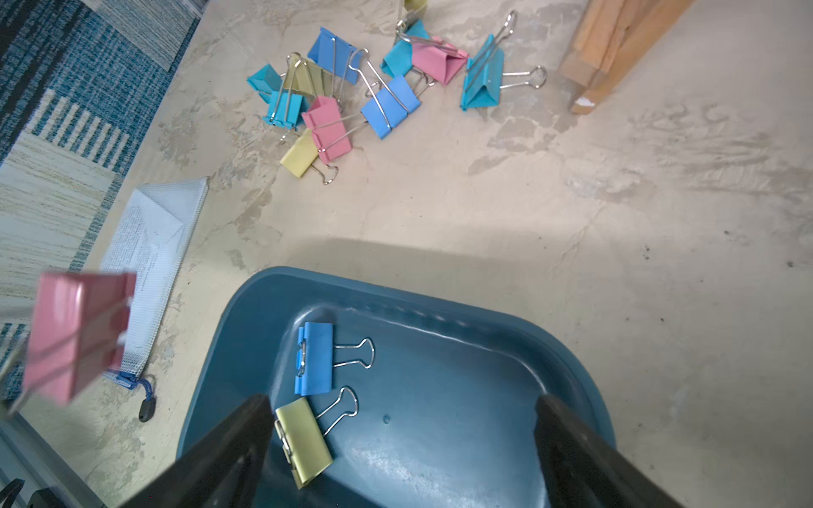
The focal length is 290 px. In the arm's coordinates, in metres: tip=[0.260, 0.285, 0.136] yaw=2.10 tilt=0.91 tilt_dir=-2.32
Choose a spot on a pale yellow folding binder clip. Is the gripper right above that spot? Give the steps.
Pale yellow folding binder clip: at (306, 450)
Where the gripper would land: (462, 396)
Gap right in the image ≈ -0.113 m
Gap up in the image ≈ -0.035 m
Image right, in the arm's axes = (cos(yaw), sin(yaw)) = (cos(2.10), sin(2.10)) = (-0.505, 0.863)
Image up, in the arm's axes = (-sin(yaw), cos(yaw)) = (-0.863, -0.505)
Move = gap right × image right + gap up × image up = -0.113 × (-0.505, 0.863) + (-0.035) × (-0.863, -0.505) = (0.087, -0.080) m
Target = tip + move = (0.260, 0.285) + (0.087, -0.080) = (0.347, 0.205) m
Distance to move = √(0.087² + (-0.080)²) = 0.118 m
Lined up (within 0.02 m)? 0.118 ≥ 0.02, so no
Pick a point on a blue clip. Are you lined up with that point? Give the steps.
Blue clip: at (331, 50)
Where the gripper would land: (462, 396)
Gap right in the image ≈ -0.103 m
Gap up in the image ≈ 0.308 m
Image right, in the arm's axes = (cos(yaw), sin(yaw)) = (cos(2.10), sin(2.10)) = (-0.505, 0.863)
Image up, in the arm's axes = (-sin(yaw), cos(yaw)) = (-0.863, -0.505)
Move = gap right × image right + gap up × image up = -0.103 × (-0.505, 0.863) + 0.308 × (-0.863, -0.505) = (-0.214, -0.244) m
Target = tip + move = (0.260, 0.285) + (-0.214, -0.244) = (0.046, 0.041) m
Distance to move = √((-0.214)² + (-0.244)²) = 0.325 m
Lined up (within 0.02 m)? 0.325 ≥ 0.02, so no
